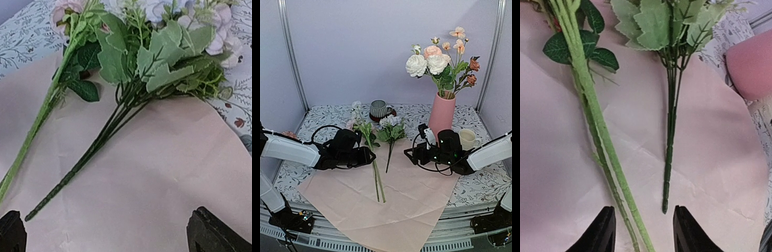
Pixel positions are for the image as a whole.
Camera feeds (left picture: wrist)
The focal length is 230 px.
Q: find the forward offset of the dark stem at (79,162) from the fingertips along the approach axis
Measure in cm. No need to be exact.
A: 11
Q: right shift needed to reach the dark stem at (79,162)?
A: nope
